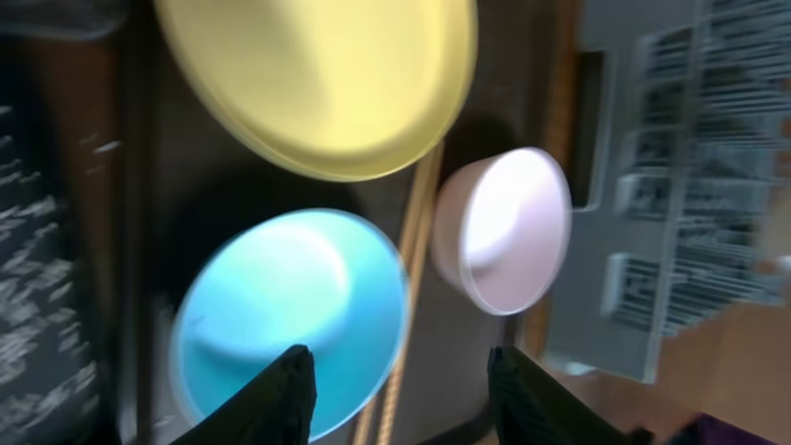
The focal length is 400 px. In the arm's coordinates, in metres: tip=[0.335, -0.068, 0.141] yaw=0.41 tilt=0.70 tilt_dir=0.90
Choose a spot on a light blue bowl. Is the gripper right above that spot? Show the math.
Light blue bowl: at (300, 283)
Going straight down, the gripper lands at: (231, 252)
Gap right in the image ~ 0.039 m
Gap up in the image ~ -0.023 m
Image right, in the arm's axes = (cos(yaw), sin(yaw)) = (cos(0.41), sin(0.41)) = (0.917, 0.399)
Image up, in the arm's axes = (-sin(yaw), cos(yaw)) = (-0.399, 0.917)
Move = gap right * image right + gap up * image up = 0.039 * (0.917, 0.399) + (-0.023) * (-0.399, 0.917) = (0.045, -0.006) m
Goal = tip + move = (0.335, -0.068) + (0.045, -0.006) = (0.380, -0.074) m
Distance to move = sqrt(0.045**2 + (-0.006)**2) = 0.045 m
Lined up (within 0.02 m)? 0.045 >= 0.02, so no
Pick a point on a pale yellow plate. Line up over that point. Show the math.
Pale yellow plate: at (330, 78)
Going straight down, the gripper lands at: (231, 252)
Gap right in the image ~ 0.060 m
Gap up in the image ~ 0.096 m
Image right, in the arm's axes = (cos(yaw), sin(yaw)) = (cos(0.41), sin(0.41)) = (0.917, 0.399)
Image up, in the arm's axes = (-sin(yaw), cos(yaw)) = (-0.399, 0.917)
Move = gap right * image right + gap up * image up = 0.060 * (0.917, 0.399) + 0.096 * (-0.399, 0.917) = (0.017, 0.112) m
Goal = tip + move = (0.335, -0.068) + (0.017, 0.112) = (0.352, 0.044) m
Distance to move = sqrt(0.017**2 + 0.112**2) = 0.113 m
Already lined up (within 0.02 m)? 0.113 >= 0.02, so no
